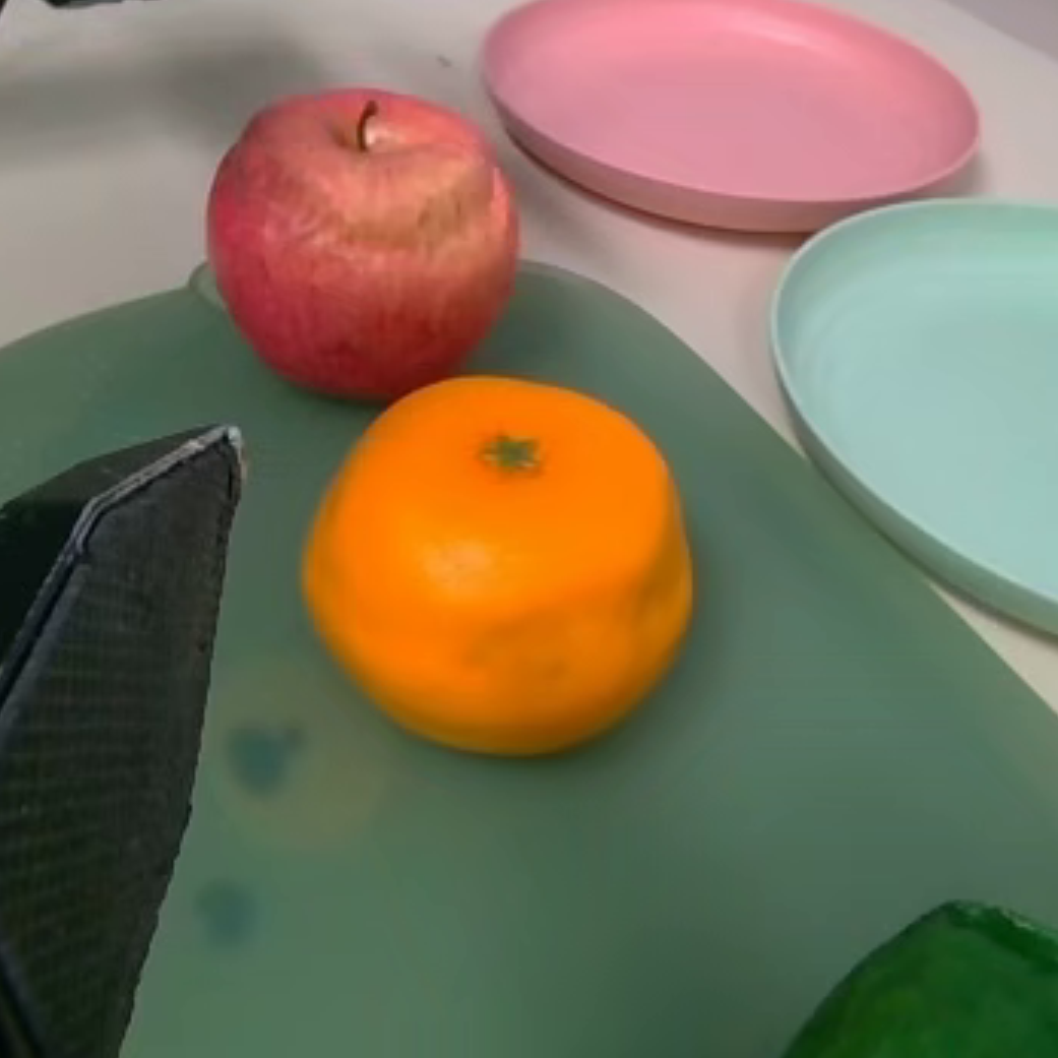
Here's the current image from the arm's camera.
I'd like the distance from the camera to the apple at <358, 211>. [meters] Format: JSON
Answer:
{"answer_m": 0.273}
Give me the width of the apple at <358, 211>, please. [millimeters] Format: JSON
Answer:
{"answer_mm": 74}
